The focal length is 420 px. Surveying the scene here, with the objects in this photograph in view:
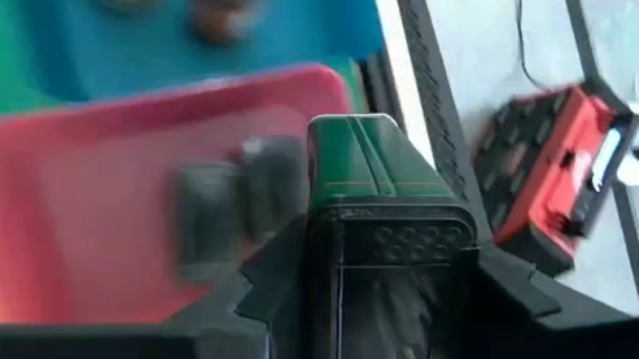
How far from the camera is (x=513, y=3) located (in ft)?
4.762

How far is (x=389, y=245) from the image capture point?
0.246ft

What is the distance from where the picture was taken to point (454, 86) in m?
1.361

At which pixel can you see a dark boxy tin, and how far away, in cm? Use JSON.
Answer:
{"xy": [384, 208], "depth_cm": 7.5}

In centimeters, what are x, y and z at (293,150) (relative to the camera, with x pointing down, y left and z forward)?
(-1.4, 1.3, 21.2)

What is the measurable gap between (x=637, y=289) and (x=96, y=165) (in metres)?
1.947

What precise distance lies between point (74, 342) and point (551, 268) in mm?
1129

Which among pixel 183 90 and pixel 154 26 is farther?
pixel 154 26

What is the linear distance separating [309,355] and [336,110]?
19.2 cm

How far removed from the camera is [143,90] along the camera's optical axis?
26.8 cm

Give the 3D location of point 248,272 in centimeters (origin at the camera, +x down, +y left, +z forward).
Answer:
(1.6, 1.2, 7.5)

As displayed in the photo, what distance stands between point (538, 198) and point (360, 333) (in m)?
1.031

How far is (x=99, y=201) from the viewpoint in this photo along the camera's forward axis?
259 millimetres

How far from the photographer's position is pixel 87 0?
258mm

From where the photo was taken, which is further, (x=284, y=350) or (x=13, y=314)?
(x=13, y=314)

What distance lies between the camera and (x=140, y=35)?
268 millimetres

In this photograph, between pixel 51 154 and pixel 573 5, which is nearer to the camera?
pixel 51 154

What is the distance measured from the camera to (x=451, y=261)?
7.8 centimetres
